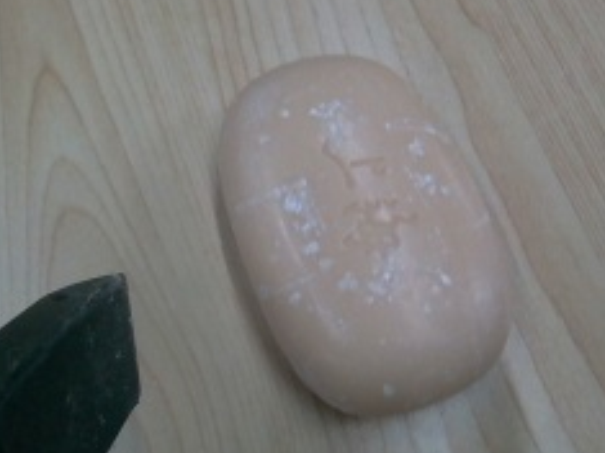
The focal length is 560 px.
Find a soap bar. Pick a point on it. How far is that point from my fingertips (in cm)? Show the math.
Where the fingertips would meet: at (396, 299), depth ≈ 11.2 cm
Soap bar: at (369, 243), depth ≈ 11.9 cm
Ahead = object depth - fingertip depth = 11.9 - 11.2 = 0.7 cm
Right of the fingertips ≈ -0.5 cm
Down from the fingertips ≈ -1.2 cm
Distance = √(ahead² + right² + down²) = √(0.7² + (-0.5)² + (-1.2)²) = 1.5 cm
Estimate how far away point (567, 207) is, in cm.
15.7
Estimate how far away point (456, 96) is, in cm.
16.7
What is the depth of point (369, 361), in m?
0.115
